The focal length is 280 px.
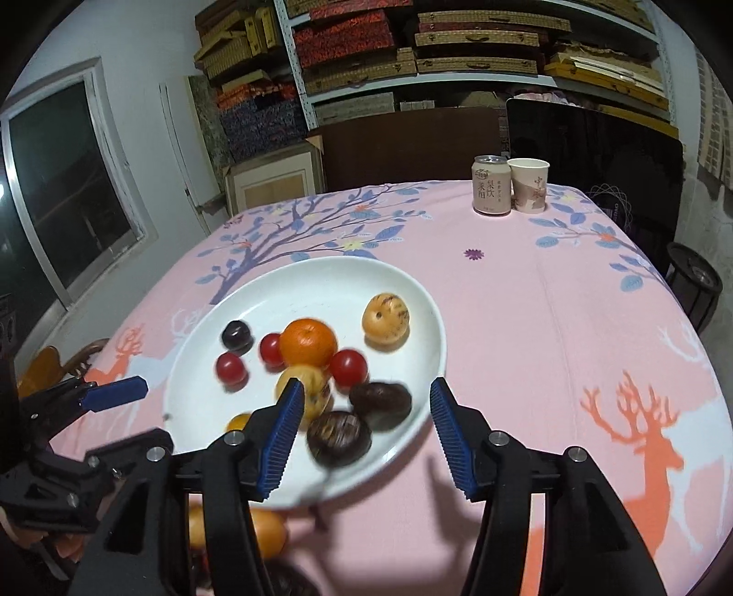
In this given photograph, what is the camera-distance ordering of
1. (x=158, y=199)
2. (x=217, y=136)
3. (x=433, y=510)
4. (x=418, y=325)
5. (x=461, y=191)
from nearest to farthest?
(x=433, y=510), (x=418, y=325), (x=461, y=191), (x=158, y=199), (x=217, y=136)

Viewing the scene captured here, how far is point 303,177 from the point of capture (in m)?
1.26

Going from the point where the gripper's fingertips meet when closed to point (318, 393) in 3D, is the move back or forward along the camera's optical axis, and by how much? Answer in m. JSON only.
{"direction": "forward", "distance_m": 0.056}

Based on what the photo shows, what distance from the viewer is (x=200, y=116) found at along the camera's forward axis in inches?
44.14

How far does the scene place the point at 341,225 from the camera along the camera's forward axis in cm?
47.0

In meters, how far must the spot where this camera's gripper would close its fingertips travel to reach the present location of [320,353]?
0.09

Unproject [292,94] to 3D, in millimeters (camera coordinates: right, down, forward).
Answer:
(-423, -1200, 1170)

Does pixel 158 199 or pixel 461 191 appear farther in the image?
pixel 158 199

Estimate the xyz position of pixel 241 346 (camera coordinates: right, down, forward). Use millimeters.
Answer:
(-126, 33, 259)

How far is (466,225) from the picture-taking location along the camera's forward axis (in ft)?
1.29

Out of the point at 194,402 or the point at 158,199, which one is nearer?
the point at 194,402

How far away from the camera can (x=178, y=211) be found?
1199 mm

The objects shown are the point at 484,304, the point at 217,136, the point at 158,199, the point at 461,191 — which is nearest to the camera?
the point at 484,304

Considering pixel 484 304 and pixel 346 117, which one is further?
pixel 346 117

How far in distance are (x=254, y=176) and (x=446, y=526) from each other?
162.0 cm

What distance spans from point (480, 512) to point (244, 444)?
14.6 centimetres

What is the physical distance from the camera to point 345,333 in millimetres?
262

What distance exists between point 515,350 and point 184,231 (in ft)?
5.30

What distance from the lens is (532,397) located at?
180 millimetres

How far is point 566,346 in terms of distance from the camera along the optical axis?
20.1 centimetres

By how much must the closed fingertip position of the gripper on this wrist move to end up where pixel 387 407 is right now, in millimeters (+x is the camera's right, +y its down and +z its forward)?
(10, 20, 32)

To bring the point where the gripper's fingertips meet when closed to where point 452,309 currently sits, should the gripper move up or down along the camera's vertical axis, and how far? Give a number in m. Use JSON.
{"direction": "up", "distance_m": 0.039}

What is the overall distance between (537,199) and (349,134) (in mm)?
1064

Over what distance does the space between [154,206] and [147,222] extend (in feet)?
0.29

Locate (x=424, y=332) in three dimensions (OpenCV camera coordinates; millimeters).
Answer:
(44, 16, 220)

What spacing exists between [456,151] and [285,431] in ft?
4.22

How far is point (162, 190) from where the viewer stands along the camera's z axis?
1078 mm
